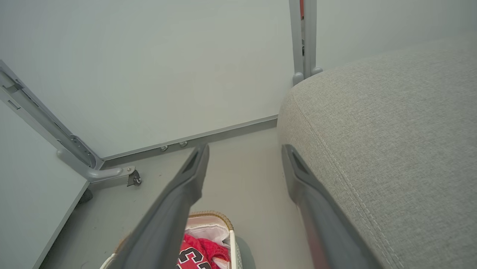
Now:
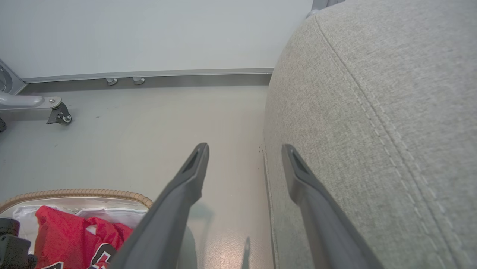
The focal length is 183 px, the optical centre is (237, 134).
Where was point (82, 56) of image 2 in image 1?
[146, 135]
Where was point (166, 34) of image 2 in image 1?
[202, 109]
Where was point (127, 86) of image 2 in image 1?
[176, 149]
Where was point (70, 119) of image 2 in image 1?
[140, 181]
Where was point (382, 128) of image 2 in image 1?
[319, 141]
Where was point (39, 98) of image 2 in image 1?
[120, 169]
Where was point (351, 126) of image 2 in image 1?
[310, 143]
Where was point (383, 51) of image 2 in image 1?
[318, 109]
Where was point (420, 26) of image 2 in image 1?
[334, 93]
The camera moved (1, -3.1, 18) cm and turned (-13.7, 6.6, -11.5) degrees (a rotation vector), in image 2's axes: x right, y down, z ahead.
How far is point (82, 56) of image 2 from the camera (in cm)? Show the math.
In image 1: (146, 135)
Lens distortion: too large to triangulate
Estimated depth ≈ 52.6 cm
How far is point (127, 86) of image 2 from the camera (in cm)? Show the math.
In image 1: (176, 149)
Lens distortion: small
Corrected for the turn = (176, 149) rotated by (13.7, -6.6, 11.5) degrees = (153, 89)
Parallax in x = 153 − 127 = 26 px
Pixels from centre = 153 − 237 = -84 px
Depth = (focal length × move right − pixels from centre × move ahead) / parallax = (183 × 1 − (-84) × 18) / 26 = (183 − (-1512)) / 26 = 1695 / 26 = 65.2 cm
